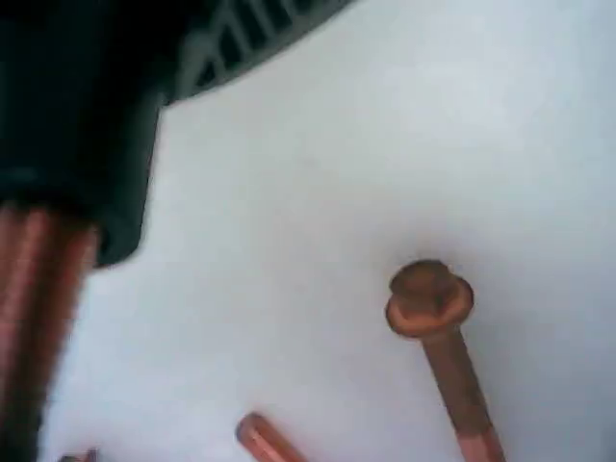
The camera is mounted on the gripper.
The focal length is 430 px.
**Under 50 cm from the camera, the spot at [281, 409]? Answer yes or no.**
Yes

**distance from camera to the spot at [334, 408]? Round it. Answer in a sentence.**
From the lens, the spot at [334, 408] is about 20 cm away.

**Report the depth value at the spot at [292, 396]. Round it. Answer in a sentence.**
Measured from the camera, the spot at [292, 396] is 20 cm away.

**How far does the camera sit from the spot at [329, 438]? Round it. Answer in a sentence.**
From the viewpoint of this photo, the spot at [329, 438] is 20 cm away.

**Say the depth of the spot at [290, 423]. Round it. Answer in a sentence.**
The spot at [290, 423] lies at roughly 19 cm from the camera.

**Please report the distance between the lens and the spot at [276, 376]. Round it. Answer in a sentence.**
By my estimate, the spot at [276, 376] is 20 cm from the camera.

